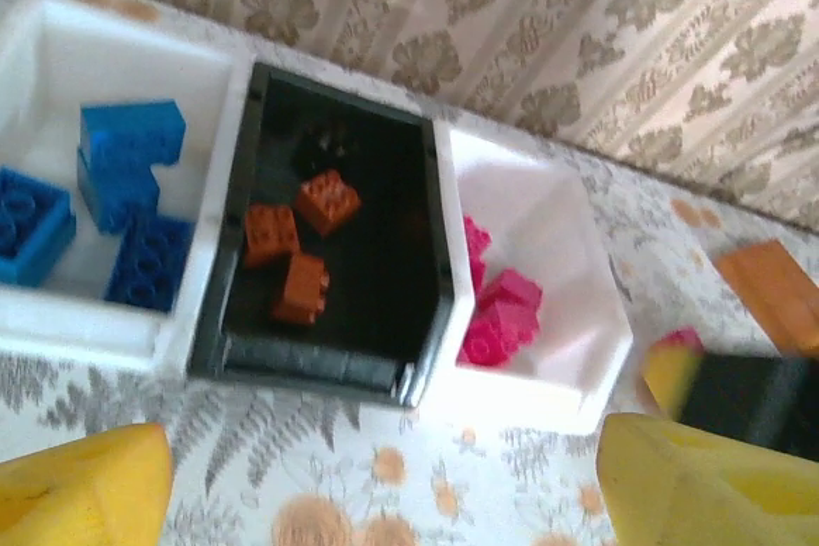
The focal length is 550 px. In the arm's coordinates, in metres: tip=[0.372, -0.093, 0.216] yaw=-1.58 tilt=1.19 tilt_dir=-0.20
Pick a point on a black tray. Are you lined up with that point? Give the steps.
Black tray: at (386, 283)
Going straight down, the gripper lands: below the picture
Error right in the picture ~ 0.081 m
Error up in the picture ~ 0.170 m
Picture right, in the arm's axes = (cos(yaw), sin(yaw)) = (cos(-1.58), sin(-1.58)) = (-0.009, -1.000)
Picture up, in the arm's axes = (-sin(yaw), cos(yaw)) = (1.000, -0.009)
Move = error right * picture right + error up * picture up = 0.081 * (-0.009, -1.000) + 0.170 * (1.000, -0.009) = (0.169, -0.083) m
Target = tip + move = (0.372, -0.093) + (0.169, -0.083) = (0.541, -0.176) m
Distance to move = sqrt(0.169**2 + (-0.083)**2) = 0.188 m
Lined up (within 0.02 m)? 0.188 >= 0.02, so no
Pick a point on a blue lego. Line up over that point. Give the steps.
Blue lego: at (13, 231)
Going straight down, the gripper lands: below the picture
Error right in the picture ~ -0.113 m
Error up in the picture ~ 0.127 m
Picture right, in the arm's axes = (cos(yaw), sin(yaw)) = (cos(-1.58), sin(-1.58)) = (-0.009, -1.000)
Picture up, in the arm's axes = (-sin(yaw), cos(yaw)) = (1.000, -0.009)
Move = error right * picture right + error up * picture up = -0.113 * (-0.009, -1.000) + 0.127 * (1.000, -0.009) = (0.128, 0.112) m
Target = tip + move = (0.372, -0.093) + (0.128, 0.112) = (0.500, 0.019) m
Distance to move = sqrt(0.128**2 + 0.112**2) = 0.170 m
Already lined up (within 0.02 m)? 0.170 >= 0.02, so no
